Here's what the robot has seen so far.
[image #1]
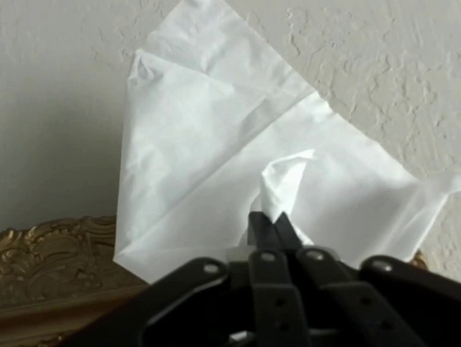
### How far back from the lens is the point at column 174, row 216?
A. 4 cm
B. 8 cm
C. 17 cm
C.

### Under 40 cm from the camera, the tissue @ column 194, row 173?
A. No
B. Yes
B.

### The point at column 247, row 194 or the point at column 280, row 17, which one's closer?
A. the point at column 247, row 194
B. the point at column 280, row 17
A.

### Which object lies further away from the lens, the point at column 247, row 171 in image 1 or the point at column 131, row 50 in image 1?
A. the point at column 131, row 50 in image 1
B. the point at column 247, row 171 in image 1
A.

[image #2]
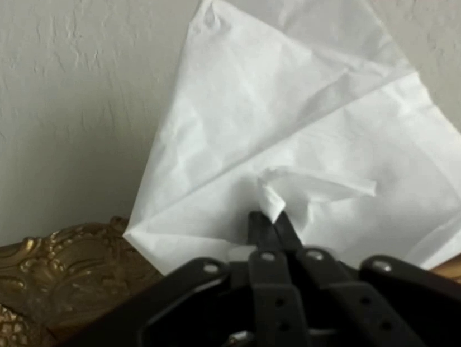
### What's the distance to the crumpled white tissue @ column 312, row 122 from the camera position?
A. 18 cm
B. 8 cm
A.

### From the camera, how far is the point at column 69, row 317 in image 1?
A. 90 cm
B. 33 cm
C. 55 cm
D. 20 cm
D.

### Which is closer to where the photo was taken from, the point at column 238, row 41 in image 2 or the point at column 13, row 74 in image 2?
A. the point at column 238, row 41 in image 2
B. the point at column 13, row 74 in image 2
A.

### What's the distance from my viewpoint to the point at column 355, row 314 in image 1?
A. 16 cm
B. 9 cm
B.

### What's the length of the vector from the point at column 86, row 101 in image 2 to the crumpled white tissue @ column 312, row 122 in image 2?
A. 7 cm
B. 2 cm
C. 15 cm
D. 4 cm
C.

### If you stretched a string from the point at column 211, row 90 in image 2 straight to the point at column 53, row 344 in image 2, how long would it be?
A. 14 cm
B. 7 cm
A.

